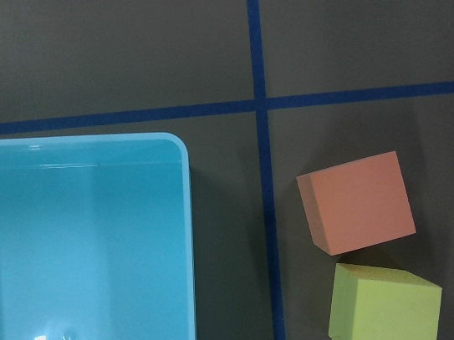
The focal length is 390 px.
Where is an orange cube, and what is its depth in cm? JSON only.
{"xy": [357, 208], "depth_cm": 27.5}
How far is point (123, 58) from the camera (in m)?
0.334
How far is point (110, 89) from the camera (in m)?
0.336
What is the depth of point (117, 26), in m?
0.333
